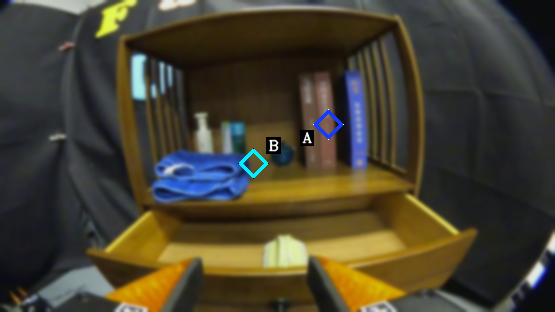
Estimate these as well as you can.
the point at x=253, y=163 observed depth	67.4 cm
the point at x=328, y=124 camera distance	52.8 cm
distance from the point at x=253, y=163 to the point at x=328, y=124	27.1 cm
